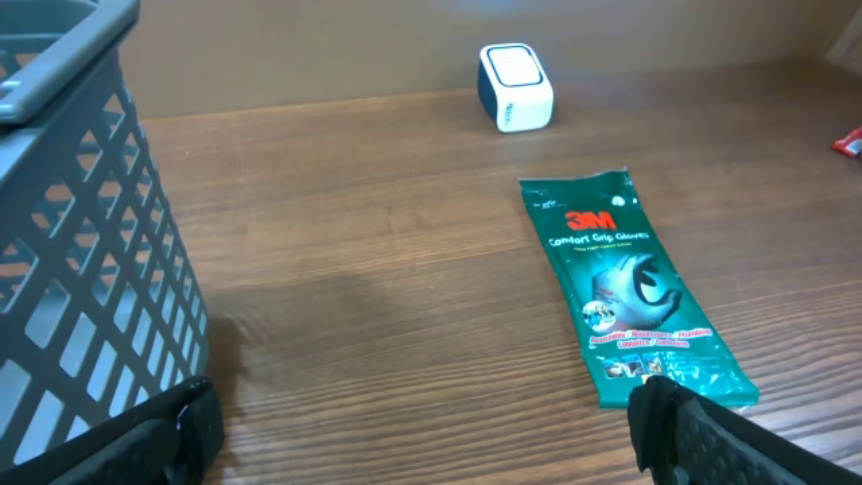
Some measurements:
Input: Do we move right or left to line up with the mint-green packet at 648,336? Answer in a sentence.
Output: The lateral correction needed for the mint-green packet at 648,336 is to the right.
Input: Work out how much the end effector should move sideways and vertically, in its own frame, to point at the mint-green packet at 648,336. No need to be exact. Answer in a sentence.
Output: The sideways and vertical offset from the gripper's axis to the mint-green packet at 648,336 is 8 inches right and 7 inches down.
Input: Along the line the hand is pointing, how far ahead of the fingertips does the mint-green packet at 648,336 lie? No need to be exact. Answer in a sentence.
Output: Along the gripper's pointing direction, the mint-green packet at 648,336 lies ahead of the fingertips by 10 inches.
